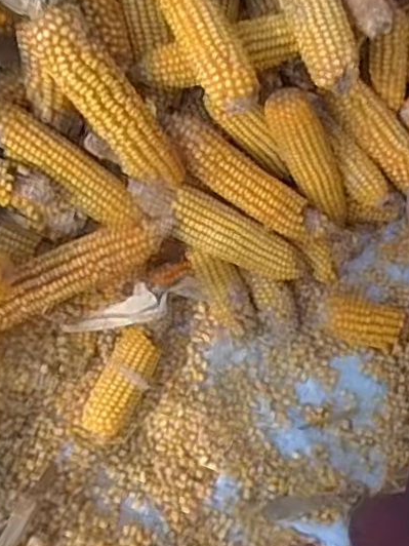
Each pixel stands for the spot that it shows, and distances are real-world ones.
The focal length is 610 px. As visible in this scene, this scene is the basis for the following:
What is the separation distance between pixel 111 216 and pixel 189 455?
27.1 cm

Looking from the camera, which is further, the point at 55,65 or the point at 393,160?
the point at 393,160

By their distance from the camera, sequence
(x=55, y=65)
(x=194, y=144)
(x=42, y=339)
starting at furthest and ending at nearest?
(x=42, y=339), (x=194, y=144), (x=55, y=65)

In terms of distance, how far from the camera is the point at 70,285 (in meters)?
0.595

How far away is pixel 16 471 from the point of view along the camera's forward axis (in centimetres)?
65.1

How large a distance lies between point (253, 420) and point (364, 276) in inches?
8.34

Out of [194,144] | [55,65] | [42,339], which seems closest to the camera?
[55,65]

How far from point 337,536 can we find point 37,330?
375 millimetres

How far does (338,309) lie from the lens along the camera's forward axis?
653 mm

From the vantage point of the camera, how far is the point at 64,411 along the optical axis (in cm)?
67.8

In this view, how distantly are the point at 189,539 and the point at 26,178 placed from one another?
1.302 feet

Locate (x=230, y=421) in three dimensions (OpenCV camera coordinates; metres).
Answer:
(0.031, 0.164, 0.680)

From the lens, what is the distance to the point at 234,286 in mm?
679

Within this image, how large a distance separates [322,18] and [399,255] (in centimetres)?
30.8

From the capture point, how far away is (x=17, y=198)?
58.2 centimetres

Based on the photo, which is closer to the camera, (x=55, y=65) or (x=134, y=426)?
(x=55, y=65)

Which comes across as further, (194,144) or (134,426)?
(134,426)

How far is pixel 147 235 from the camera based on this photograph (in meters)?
0.595

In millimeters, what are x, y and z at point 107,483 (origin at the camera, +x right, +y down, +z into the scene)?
(-99, 220, 662)

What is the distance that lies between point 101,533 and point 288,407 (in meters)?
0.229

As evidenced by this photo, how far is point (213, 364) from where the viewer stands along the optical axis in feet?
2.304

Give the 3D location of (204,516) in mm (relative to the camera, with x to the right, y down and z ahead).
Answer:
(3, 258, 657)

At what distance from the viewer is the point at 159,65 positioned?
0.572 m
